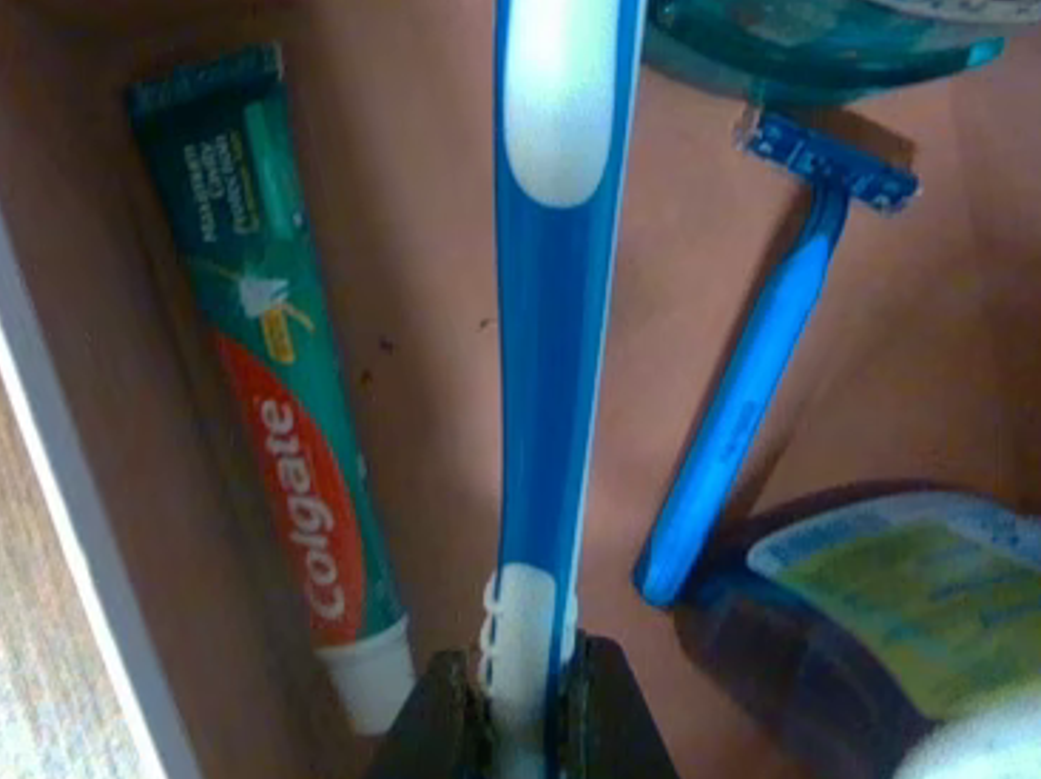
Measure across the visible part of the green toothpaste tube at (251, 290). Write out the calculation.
Physical size ≈ 14.0 cm
Opposite edges: (201, 67), (344, 705)
Apparent size = √((344 - 201)² + (705 - 67)²) = 654 px
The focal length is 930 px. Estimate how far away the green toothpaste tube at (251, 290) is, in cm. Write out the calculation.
Distance from the camera = focal length · physical size / apparent size = 930 · 14.0 / 654 = 19.9 cm
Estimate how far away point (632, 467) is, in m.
0.22
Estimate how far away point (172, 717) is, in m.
0.12
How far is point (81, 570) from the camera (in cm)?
11.4
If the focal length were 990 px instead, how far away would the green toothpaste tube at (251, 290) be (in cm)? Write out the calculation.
Distance from the camera = focal length · physical size / apparent size = 990 · 14.0 / 654 = 21.2 cm
